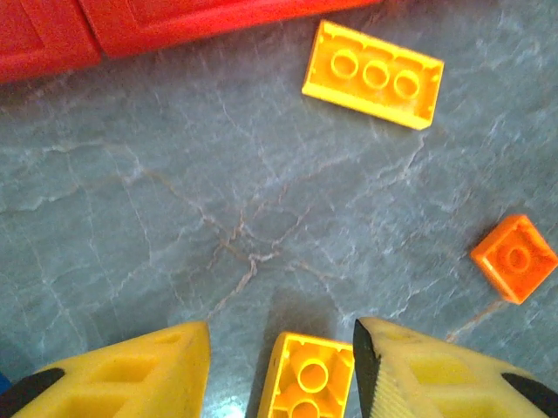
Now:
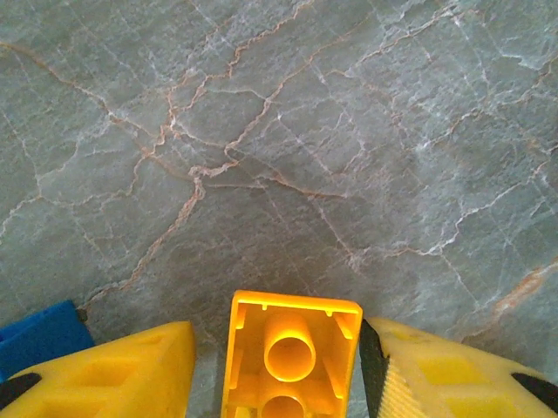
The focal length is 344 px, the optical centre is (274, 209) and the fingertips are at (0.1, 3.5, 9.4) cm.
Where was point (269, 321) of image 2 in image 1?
[302, 353]
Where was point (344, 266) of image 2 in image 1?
[339, 323]
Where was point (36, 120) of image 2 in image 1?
[156, 217]
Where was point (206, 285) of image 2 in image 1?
[251, 331]
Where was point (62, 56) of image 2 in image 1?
[179, 180]
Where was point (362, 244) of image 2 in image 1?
[350, 309]
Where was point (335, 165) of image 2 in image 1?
[337, 258]
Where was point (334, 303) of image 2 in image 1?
[340, 343]
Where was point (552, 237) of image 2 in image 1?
[461, 310]
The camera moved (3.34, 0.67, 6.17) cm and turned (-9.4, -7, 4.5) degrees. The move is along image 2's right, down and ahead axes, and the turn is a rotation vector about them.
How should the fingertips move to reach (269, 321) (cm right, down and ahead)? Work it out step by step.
Match in image 1: (302, 353)
Lens distortion: small
Corrected for the turn = (302, 353) rotated by (9.4, 7, -4.5) degrees = (351, 288)
Disparity in x = 351 - 269 = 82 px
Pixels from centre = 351 - 274 = 77 px
Depth = (focal length * move right - pixels from centre * move ahead) / disparity = (344 * 3.34 - 77 * 6.17) / 82 = (1148.96 - 475.09) / 82 = 673.87 / 82 = 8.2 cm
Right of the camera = (x - centre x) * depth / focal length = (269 - 274) * 8.2 / 344 = -0.1 cm
Down from the camera = (y - centre y) * depth / focal length = (321 - 209) * 8.2 / 344 = 2.7 cm
From the fingertips = (right, down, depth) - fingertips = (-0.1, 2.7, 8.2) - (0.1, 3.5, 9.4) = (-0.2, -0.8, -1.2) cm
Between the fingers? maybe
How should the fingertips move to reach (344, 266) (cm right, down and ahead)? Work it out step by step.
Match in image 1: (339, 323)
Lens distortion: small
Corrected for the turn = (339, 323) rotated by (9.4, 7, -4.5) degrees = (387, 259)
Disparity in x = 387 - 344 = 43 px
Pixels from centre = 387 - 274 = 113 px
Depth = (focal length * move right - pixels from centre * move ahead) / disparity = (344 * 3.34 - 113 * 6.17) / 43 = (1148.96 - 697.21) / 43 = 451.75 / 43 = 10.5 cm
Right of the camera = (x - centre x) * depth / focal length = (344 - 274) * 10.5 / 344 = 2.1 cm
Down from the camera = (y - centre y) * depth / focal length = (266 - 209) * 10.5 / 344 = 1.7 cm
From the fingertips = (right, down, depth) - fingertips = (2.1, 1.7, 10.5) - (0.1, 3.5, 9.4) = (2.0, -1.8, 1.1) cm
Between the fingers? no
